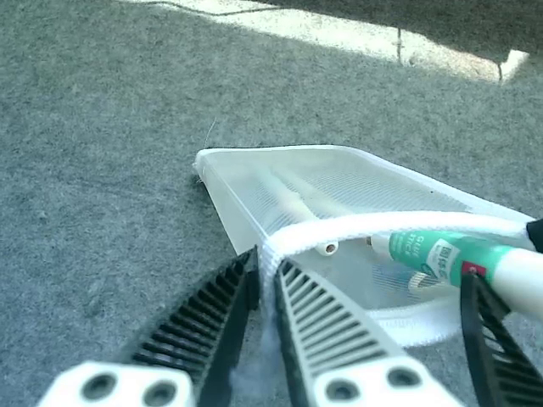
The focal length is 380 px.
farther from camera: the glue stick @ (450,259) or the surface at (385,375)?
glue stick @ (450,259)
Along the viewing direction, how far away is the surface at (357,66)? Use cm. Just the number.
37.0
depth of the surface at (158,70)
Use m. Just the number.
0.356
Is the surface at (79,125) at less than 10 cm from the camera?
No.
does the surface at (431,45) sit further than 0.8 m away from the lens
No.
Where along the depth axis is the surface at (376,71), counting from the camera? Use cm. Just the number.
37.0
